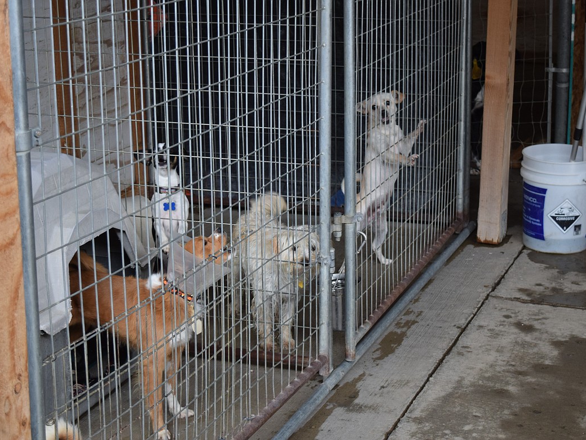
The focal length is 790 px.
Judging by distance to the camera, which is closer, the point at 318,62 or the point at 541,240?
the point at 318,62

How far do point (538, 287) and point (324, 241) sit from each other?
1758mm

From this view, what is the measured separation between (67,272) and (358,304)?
6.57 feet

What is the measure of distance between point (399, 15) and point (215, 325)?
6.65 ft

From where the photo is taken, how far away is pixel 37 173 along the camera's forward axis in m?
3.10

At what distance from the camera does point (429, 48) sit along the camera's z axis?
171 inches

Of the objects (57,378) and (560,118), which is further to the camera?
(560,118)

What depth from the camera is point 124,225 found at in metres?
3.34

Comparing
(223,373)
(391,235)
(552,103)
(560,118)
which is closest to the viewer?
(223,373)

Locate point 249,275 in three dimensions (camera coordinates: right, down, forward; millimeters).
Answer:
(-158, 203, 2872)

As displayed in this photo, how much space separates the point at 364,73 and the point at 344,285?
1989 mm

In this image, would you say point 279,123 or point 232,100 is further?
point 232,100

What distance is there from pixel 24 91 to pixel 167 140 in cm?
58

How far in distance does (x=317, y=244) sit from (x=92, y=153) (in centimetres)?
188

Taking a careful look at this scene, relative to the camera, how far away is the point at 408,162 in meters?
4.47

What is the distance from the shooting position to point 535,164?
192 inches

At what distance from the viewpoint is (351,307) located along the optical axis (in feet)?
11.6

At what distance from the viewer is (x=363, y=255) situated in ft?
16.9

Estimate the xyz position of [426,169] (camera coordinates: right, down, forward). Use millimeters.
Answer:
(796, -299, 4703)

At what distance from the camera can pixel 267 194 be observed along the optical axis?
3401 mm

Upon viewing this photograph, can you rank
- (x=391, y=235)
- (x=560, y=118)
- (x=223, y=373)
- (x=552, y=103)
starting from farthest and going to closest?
(x=552, y=103), (x=560, y=118), (x=391, y=235), (x=223, y=373)

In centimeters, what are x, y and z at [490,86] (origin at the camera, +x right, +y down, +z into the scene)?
(122, -82, 489)

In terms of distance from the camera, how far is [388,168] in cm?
483
